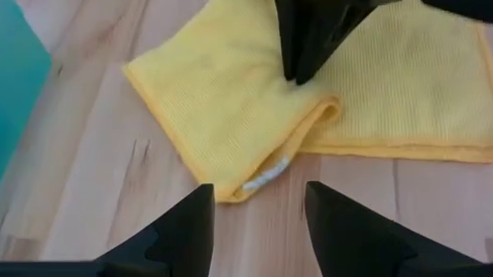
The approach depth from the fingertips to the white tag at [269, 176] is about 3 inches.
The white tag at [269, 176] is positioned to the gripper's right.
